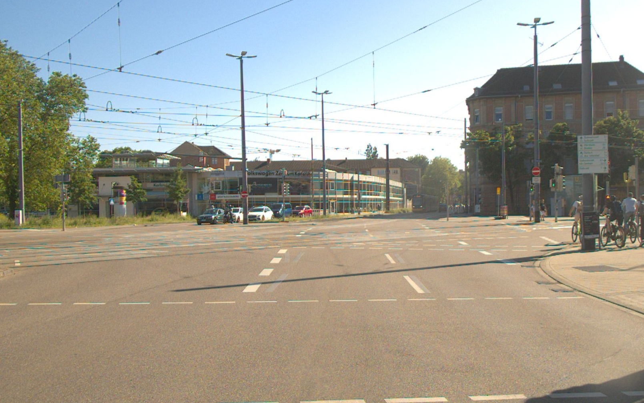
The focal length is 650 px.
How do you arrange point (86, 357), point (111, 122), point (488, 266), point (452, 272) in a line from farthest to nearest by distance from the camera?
point (111, 122), point (488, 266), point (452, 272), point (86, 357)

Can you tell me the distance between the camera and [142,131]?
34.2m

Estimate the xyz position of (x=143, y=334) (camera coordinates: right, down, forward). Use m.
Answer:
(-2.20, 1.56, 8.01)

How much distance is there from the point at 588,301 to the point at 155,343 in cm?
734

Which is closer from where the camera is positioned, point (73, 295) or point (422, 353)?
point (422, 353)

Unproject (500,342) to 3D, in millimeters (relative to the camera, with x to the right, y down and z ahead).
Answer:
(2090, 1569, 7499)

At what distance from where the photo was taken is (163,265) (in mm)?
17206

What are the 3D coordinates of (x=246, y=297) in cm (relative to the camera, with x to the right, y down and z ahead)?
(-133, 161, 1140)

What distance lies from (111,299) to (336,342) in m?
5.15

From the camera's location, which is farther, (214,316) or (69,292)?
(69,292)

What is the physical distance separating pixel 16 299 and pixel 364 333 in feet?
21.4

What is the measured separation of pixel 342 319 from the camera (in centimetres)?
920

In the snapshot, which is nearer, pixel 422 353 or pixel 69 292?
pixel 422 353

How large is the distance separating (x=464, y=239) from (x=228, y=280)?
15.3 meters

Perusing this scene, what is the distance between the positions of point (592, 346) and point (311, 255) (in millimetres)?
13169

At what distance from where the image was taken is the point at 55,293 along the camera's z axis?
1189 cm

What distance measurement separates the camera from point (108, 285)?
42.6 feet

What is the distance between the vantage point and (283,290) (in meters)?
12.4

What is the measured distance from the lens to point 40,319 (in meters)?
9.25

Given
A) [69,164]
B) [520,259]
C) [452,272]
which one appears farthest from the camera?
[69,164]

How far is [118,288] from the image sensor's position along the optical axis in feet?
41.8

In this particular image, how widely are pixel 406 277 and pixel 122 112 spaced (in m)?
17.2

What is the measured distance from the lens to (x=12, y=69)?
69341 millimetres
